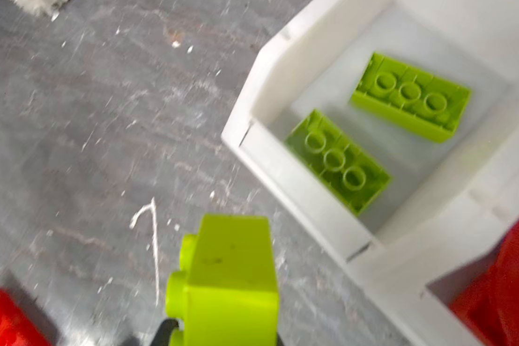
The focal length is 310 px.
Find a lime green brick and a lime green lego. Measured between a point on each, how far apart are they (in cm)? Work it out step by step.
Lime green brick: pixel (223, 289), depth ~ 6.5 cm
Lime green lego: pixel (398, 92), depth ~ 20.5 cm
Difference in the image plane ~ 13.4 cm
Depth difference = 20.5 - 6.5 = 14.0 cm
Distance = sqrt(difference in the image plane**2 + depth difference**2) = sqrt(13.4**2 + 14.0**2) = 19.4 cm
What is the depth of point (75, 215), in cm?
24.7
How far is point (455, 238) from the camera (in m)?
0.133
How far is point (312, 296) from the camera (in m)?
0.205
